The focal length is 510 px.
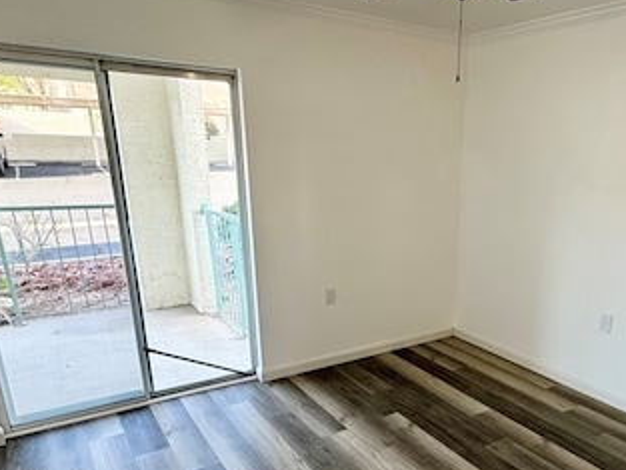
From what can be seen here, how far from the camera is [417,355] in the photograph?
385cm

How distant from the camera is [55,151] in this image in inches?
140

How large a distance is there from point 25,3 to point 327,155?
1.63 m

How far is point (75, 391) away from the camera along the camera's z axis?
350 centimetres

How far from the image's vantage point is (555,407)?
2.86m

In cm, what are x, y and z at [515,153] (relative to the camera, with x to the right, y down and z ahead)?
(146, -58, 355)

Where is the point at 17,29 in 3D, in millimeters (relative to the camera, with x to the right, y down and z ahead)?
(-1276, -881, 2836)

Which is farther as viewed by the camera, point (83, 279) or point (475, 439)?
point (83, 279)

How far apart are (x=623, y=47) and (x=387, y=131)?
157cm

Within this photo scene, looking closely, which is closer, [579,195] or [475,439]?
[475,439]

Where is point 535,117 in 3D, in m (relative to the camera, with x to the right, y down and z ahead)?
(1.52, -0.79, 3.38)

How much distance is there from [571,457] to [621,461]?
10.4 inches

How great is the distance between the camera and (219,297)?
4.69 meters

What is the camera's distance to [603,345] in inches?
115

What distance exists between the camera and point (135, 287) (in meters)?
3.25

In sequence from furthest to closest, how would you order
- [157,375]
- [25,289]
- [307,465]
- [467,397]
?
1. [25,289]
2. [157,375]
3. [467,397]
4. [307,465]

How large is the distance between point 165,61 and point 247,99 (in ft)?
1.47

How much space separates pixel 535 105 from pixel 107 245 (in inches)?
123

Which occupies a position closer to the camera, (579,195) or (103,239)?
(579,195)

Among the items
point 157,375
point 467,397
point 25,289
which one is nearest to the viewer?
point 467,397

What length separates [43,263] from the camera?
14.5 feet

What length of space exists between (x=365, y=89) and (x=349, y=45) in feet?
0.91

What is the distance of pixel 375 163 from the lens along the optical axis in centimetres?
374
